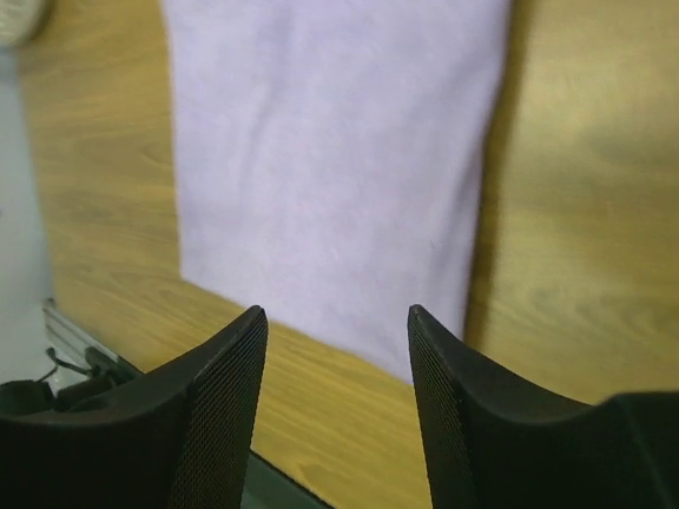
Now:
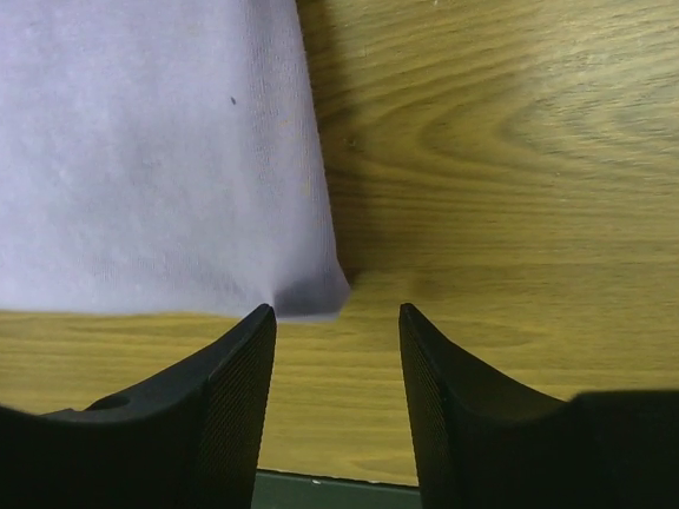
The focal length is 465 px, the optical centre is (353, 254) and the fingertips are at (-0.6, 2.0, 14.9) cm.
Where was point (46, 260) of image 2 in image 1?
[302, 296]
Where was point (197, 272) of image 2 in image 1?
[378, 332]
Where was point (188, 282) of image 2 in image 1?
[370, 336]
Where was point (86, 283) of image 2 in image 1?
[315, 317]
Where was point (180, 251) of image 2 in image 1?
[374, 317]
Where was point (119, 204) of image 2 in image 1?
[355, 280]
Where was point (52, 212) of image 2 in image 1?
[319, 272]
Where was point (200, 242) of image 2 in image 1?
[387, 314]
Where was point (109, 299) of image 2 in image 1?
[320, 330]
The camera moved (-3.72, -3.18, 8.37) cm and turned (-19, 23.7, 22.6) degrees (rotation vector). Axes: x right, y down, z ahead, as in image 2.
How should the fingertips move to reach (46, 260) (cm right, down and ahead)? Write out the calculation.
Same point in image 1: (302, 296)
Lens distortion: small
With the camera's turn undone = (302, 296) rotated by (19, -23.7, -22.6) degrees = (77, 198)
Shift in y = 198 − 260 = -62 px
Pixels from centre = 198 − 254 = -56 px
Depth = (focal length × move down − pixels from centre × move ahead) ÷ shift = (465 × (-3.18) − (-56) × 8.37) ÷ (-62) = (-1478.7 − (-468.72)) ÷ (-62) = -1009.98 ÷ (-62) = 16.3 cm
Right of the camera = (x − centre x) × depth ÷ focal length = (46 − 353) × 16.3 ÷ 465 = -10.8 cm
Down from the camera = (y − centre y) × depth ÷ focal length = (260 − 254) × 16.3 ÷ 465 = 0.2 cm
Offset = (right, down, depth) − fingertips = (-10.8, 0.2, 16.3) − (-0.6, 2.0, 14.9) = (-10.2, -1.8, 1.4) cm
Would closing now pinch that exact spot? no
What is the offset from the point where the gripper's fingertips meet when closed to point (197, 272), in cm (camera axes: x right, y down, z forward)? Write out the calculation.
Same point in image 1: (378, 332)
Lens distortion: small
With the camera's turn undone = (378, 332) rotated by (19, -23.7, -22.6) degrees = (180, 202)
Shift in y = 202 − 272 = -70 px
Pixels from centre = 202 − 254 = -52 px
Depth = (focal length × move down − pixels from centre × move ahead) ÷ shift = (465 × (-3.18) − (-52) × 8.37) ÷ (-70) = (-1478.7 − (-435.24)) ÷ (-70) = -1043.46 ÷ (-70) = 14.9 cm
Right of the camera = (x − centre x) × depth ÷ focal length = (197 − 353) × 14.9 ÷ 465 = -5.0 cm
Down from the camera = (y − centre y) × depth ÷ focal length = (272 − 254) × 14.9 ÷ 465 = 0.6 cm
Offset = (right, down, depth) − fingertips = (-5.0, 0.6, 14.9) − (-0.6, 2.0, 14.9) = (-4.4, -1.4, 0.0) cm
Would closing now pinch that exact spot? maybe
